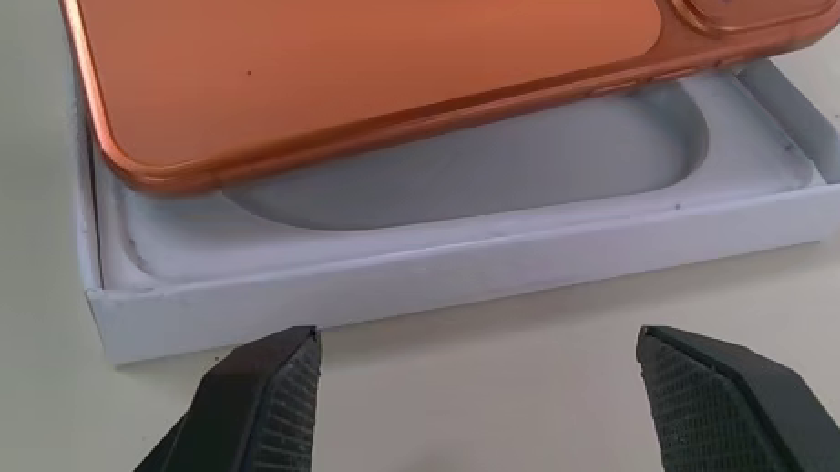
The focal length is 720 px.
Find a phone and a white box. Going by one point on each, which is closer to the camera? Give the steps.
Phone: at (194, 66), depth ≈ 13.1 cm
White box: at (720, 164), depth ≈ 18.9 cm
Compare the depths: 13.1 < 18.9
Answer: phone
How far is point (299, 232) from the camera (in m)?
0.16
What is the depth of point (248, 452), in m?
0.07
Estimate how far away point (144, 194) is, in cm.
12.6
